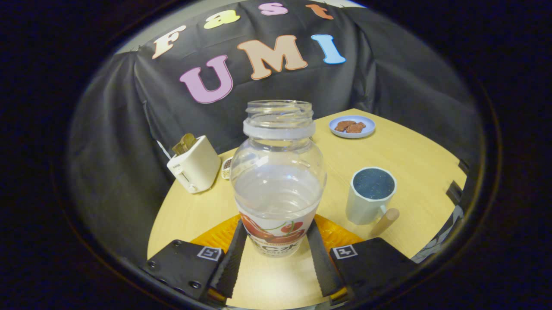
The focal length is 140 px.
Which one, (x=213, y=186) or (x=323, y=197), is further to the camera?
(x=213, y=186)

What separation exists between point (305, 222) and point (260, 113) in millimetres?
88

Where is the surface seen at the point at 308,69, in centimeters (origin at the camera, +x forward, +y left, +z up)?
(62.7, -16.3, 59.1)

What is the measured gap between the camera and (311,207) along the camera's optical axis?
0.279 feet

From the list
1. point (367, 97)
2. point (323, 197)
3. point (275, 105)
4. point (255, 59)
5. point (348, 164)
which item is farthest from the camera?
point (367, 97)

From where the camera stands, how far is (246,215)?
0.295 feet

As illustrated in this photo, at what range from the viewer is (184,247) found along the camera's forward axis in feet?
0.19

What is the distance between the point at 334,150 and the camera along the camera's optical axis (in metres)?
0.46

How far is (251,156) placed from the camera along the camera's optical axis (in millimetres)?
81

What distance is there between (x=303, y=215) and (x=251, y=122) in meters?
0.07

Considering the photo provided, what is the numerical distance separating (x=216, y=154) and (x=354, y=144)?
53.9cm

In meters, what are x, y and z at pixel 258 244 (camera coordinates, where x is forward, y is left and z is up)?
(0.113, 0.020, -0.094)

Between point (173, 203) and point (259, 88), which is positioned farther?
point (259, 88)

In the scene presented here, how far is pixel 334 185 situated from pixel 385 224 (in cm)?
18.9

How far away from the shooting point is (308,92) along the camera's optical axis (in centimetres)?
70.6

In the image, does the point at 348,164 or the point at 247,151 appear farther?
the point at 348,164

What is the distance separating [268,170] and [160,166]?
0.92 meters

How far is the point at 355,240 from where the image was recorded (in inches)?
3.10

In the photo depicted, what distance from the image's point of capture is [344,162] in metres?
0.39

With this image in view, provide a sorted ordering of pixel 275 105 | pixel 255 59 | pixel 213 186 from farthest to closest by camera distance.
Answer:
pixel 255 59, pixel 213 186, pixel 275 105

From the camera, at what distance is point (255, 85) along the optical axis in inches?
24.95

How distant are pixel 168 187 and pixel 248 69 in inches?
36.11

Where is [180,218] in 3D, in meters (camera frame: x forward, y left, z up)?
(0.347, 0.329, -0.220)
